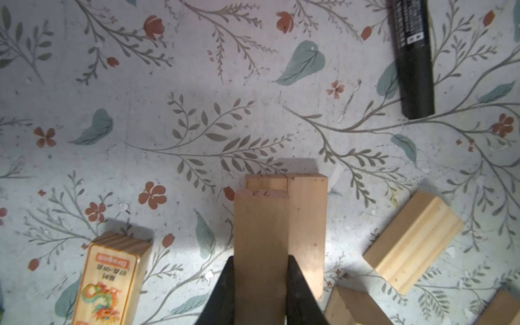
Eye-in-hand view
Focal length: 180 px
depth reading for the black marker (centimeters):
10.8
